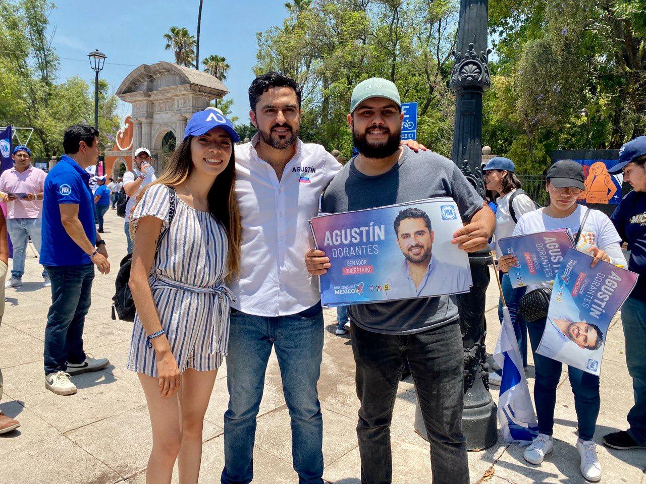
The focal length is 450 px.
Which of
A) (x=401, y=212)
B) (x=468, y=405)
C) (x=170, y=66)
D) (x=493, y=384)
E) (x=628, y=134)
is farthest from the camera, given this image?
(x=170, y=66)

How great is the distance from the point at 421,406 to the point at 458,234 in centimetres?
88

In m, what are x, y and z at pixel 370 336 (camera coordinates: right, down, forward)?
(0.24, 0.48, 2.30)

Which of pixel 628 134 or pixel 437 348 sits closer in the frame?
pixel 437 348

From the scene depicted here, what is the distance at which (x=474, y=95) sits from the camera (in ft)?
11.2

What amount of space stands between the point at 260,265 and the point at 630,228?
2.74 metres

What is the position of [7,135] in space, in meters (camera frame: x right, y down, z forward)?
(-5.12, -1.73, 7.38)

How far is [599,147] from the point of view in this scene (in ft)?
64.4

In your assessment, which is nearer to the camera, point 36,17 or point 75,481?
point 75,481

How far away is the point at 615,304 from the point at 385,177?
5.30ft

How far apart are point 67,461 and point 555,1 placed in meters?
17.5

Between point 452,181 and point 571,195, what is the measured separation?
125 centimetres

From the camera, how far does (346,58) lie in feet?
77.3

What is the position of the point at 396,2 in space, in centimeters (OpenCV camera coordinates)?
(362, -1174, 2228)

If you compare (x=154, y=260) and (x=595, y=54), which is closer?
(x=154, y=260)

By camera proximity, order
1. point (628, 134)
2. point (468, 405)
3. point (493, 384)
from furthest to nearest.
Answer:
point (628, 134), point (493, 384), point (468, 405)

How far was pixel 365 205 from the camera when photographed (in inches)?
89.4

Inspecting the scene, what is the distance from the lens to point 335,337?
18.6 ft

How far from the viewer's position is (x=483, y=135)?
92.5ft

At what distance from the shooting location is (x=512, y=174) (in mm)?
4793

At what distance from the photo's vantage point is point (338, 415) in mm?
3617

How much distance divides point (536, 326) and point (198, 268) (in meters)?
2.41

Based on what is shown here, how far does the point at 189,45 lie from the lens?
131 ft
